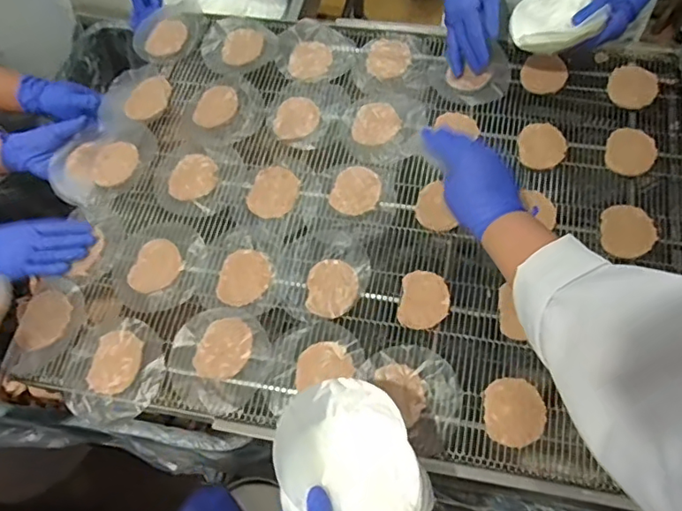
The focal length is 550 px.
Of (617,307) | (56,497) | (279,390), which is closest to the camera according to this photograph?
(617,307)

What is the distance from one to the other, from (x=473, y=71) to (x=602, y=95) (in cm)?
18.1

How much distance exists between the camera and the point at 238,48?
2.820 ft

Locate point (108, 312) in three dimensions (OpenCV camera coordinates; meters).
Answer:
(-0.280, 0.070, 0.691)

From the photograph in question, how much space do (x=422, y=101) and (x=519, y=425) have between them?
1.480 ft

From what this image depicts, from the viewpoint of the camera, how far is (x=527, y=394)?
57.9cm

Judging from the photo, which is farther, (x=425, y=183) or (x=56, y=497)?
(x=56, y=497)

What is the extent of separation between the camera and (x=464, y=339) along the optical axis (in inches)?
24.62

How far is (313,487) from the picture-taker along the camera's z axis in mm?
490

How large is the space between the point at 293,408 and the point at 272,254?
0.241 m

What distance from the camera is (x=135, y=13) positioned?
3.396ft

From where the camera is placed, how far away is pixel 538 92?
756mm

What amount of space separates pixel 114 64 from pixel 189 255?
0.610 meters

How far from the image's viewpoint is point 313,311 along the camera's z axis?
66.4 centimetres

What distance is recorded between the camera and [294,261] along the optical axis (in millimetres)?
698

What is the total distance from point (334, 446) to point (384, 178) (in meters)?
0.363

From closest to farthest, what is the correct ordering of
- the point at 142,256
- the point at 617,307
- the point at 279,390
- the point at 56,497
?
the point at 617,307 < the point at 279,390 < the point at 142,256 < the point at 56,497

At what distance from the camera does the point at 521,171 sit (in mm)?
721

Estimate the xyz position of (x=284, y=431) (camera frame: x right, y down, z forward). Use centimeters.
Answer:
(-5.1, 15.9, 50.3)

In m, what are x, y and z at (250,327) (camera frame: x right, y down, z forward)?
(-0.104, 0.085, 0.654)

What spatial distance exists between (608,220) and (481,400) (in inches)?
10.80

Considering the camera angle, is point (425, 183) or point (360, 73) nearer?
point (425, 183)

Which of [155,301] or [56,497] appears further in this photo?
[56,497]
